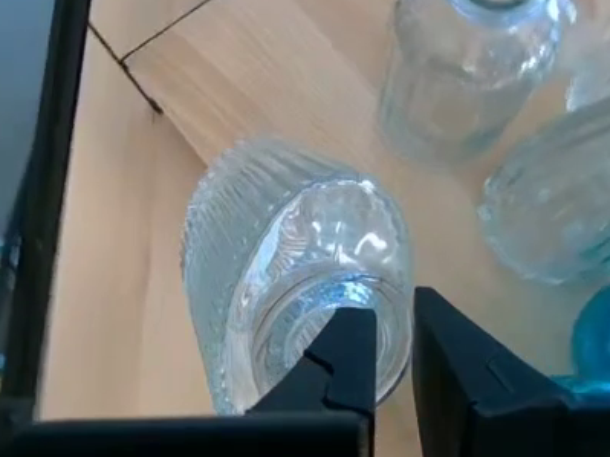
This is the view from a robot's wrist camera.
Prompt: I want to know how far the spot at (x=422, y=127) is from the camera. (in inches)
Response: 8.0 in

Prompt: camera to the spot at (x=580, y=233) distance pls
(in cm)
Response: 18.5 cm

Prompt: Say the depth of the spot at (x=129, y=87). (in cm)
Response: 30.3 cm

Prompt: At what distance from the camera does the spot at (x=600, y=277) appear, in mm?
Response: 216 mm

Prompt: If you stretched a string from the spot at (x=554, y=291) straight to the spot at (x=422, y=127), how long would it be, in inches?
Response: 3.8 in

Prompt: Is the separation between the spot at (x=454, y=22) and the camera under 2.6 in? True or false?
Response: false

